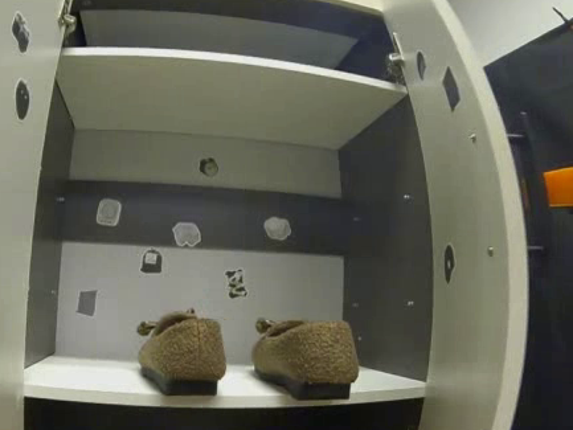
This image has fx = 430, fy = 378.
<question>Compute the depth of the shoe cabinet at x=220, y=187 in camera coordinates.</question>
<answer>74.8 centimetres.</answer>
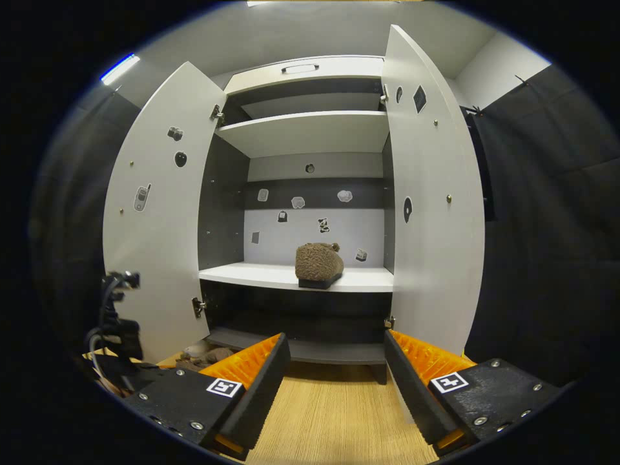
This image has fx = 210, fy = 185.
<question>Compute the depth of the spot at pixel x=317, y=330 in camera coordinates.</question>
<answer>51.1 centimetres.</answer>
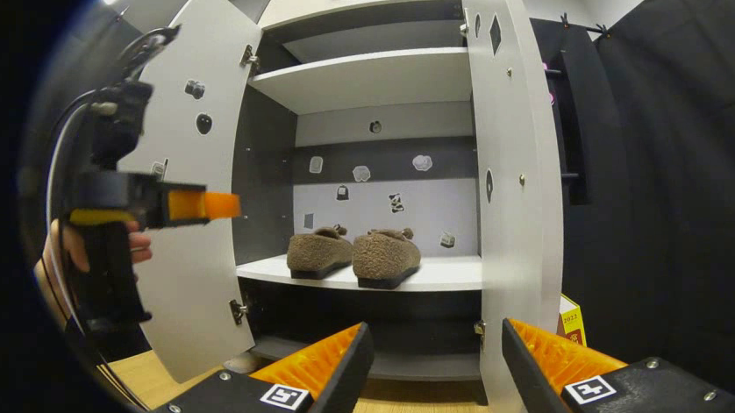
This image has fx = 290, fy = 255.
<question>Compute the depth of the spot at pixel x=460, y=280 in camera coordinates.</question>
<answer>41.2 centimetres.</answer>
